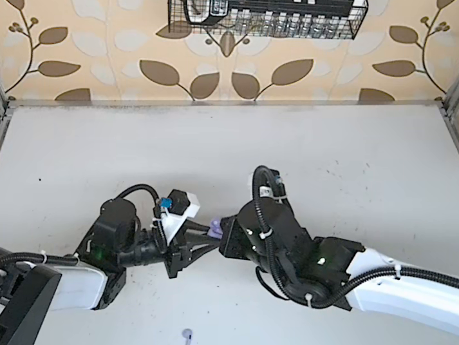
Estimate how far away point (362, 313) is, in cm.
56.6
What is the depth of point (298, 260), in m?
0.619
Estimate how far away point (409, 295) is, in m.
0.512
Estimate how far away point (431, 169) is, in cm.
109.8
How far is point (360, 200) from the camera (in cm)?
104.5
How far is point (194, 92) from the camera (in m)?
1.244
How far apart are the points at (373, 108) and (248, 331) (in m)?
0.683
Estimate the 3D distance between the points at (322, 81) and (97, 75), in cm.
57.2
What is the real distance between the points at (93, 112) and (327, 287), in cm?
81.8
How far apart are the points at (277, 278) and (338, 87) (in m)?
0.735
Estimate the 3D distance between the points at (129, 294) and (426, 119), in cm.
85.6
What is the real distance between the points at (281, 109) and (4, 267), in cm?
84.2
